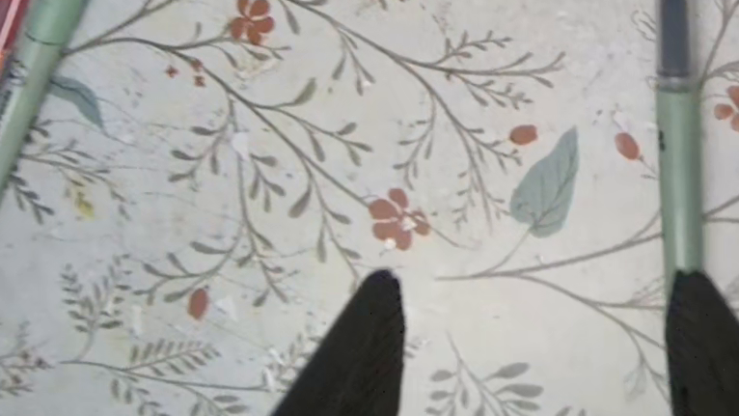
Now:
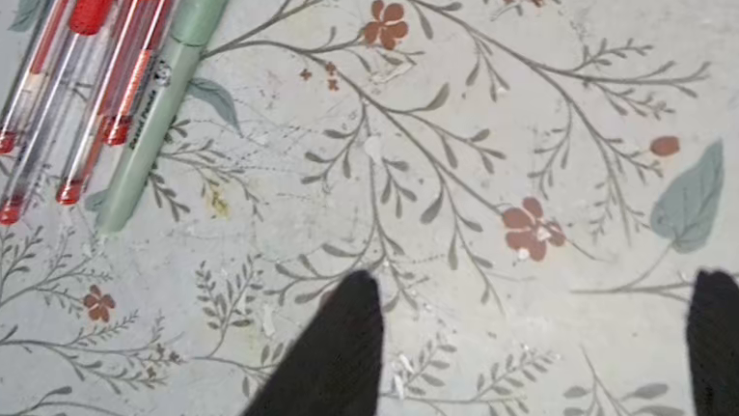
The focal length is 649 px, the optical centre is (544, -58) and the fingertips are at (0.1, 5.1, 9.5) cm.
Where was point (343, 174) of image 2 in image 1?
[211, 170]
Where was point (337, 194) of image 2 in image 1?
[205, 191]
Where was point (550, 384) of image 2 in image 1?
[417, 369]
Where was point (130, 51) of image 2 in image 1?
out of view
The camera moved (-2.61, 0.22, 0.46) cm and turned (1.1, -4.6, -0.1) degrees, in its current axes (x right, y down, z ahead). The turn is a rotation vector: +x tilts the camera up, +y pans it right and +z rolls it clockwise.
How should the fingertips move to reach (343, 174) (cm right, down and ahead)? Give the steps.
Match in image 1: (211, 170)
Lens distortion: small
With the camera's turn undone = (211, 170) rotated by (-1.1, 4.6, 0.1) degrees = (272, 175)
Shift in x = 272 - 343 = -71 px
Pixels from centre = 272 - 544 = -272 px
Depth = (focal length * move right - pixels from centre * move ahead) / shift = (649 * (-2.61) - (-272) * 0.46) / (-71) = (-1693.89 - (-125.12)) / (-71) = -1568.77 / (-71) = 22.1 cm
Right of the camera ≈ -6.8 cm
Down from the camera ≈ 7.3 cm
From the fingertips = (right, down, depth) - fingertips = (-6.8, 7.3, 22.1) - (0.1, 5.1, 9.5) = (-6.9, 2.2, 12.6) cm
Between the fingers? no
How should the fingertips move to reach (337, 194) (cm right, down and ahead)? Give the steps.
Match in image 1: (205, 191)
Lens distortion: small
With the camera's turn undone = (205, 191) rotated by (-1.1, 4.6, 0.1) degrees = (266, 195)
Shift in x = 266 - 337 = -71 px
Pixels from centre = 266 - 544 = -278 px
Depth = (focal length * move right - pixels from centre * move ahead) / shift = (649 * (-2.61) - (-278) * 0.46) / (-71) = (-1693.89 - (-127.88)) / (-71) = -1566.01 / (-71) = 22.1 cm
Right of the camera ≈ -7.0 cm
Down from the camera ≈ 8.0 cm
From the fingertips = (right, down, depth) - fingertips = (-7.0, 8.0, 22.1) - (0.1, 5.1, 9.5) = (-7.1, 2.9, 12.6) cm
Between the fingers? no
